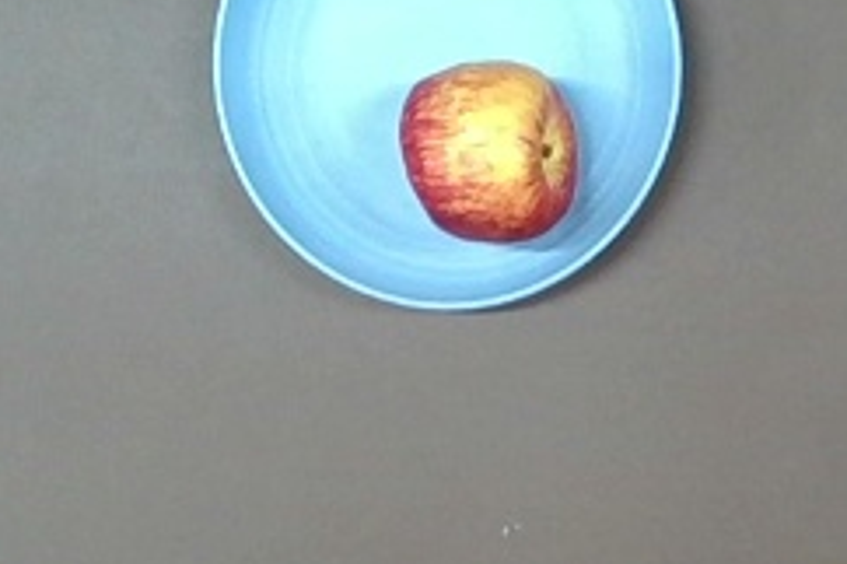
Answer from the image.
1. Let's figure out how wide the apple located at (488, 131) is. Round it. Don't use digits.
seven centimetres
